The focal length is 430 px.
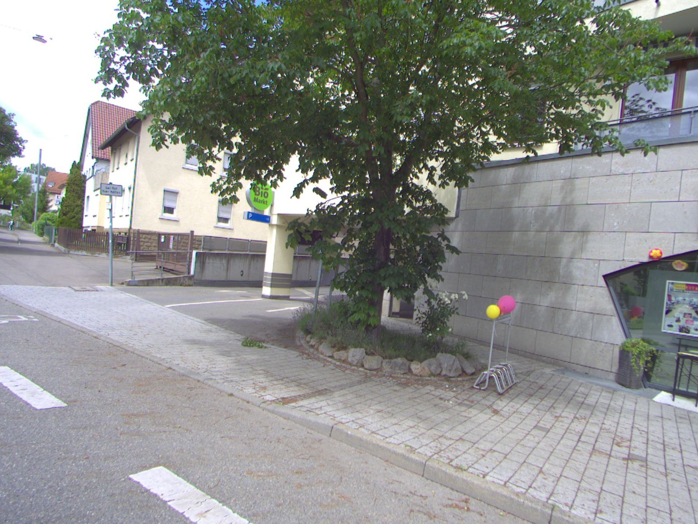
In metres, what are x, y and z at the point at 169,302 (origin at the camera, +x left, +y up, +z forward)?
(4.65, -1.02, 11.22)

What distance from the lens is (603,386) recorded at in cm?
729

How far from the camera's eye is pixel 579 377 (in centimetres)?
779

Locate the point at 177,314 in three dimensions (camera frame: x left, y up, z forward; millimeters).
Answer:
(3876, -1155, 9810)

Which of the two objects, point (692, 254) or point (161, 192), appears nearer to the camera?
point (692, 254)

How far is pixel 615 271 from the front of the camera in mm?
7973

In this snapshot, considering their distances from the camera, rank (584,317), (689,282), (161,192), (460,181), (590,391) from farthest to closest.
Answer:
(161,192)
(584,317)
(689,282)
(590,391)
(460,181)

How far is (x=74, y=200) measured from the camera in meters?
37.7

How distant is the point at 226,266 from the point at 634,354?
1458 centimetres

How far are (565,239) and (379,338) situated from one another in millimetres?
4424

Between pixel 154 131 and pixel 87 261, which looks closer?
pixel 154 131

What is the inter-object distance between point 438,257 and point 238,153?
4.21 m

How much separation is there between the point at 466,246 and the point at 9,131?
2088cm

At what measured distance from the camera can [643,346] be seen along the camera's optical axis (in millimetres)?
7258

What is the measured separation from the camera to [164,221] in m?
25.6

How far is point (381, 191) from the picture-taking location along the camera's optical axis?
6818 mm

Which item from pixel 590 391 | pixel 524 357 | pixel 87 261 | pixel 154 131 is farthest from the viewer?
pixel 87 261

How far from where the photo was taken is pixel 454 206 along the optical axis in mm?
11110

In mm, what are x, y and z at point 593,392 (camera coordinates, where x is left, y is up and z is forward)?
(-3942, -2026, 6795)

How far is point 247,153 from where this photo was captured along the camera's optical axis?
259 inches

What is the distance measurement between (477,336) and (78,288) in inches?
415

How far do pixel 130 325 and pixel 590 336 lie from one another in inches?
346

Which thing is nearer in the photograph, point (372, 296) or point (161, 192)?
point (372, 296)
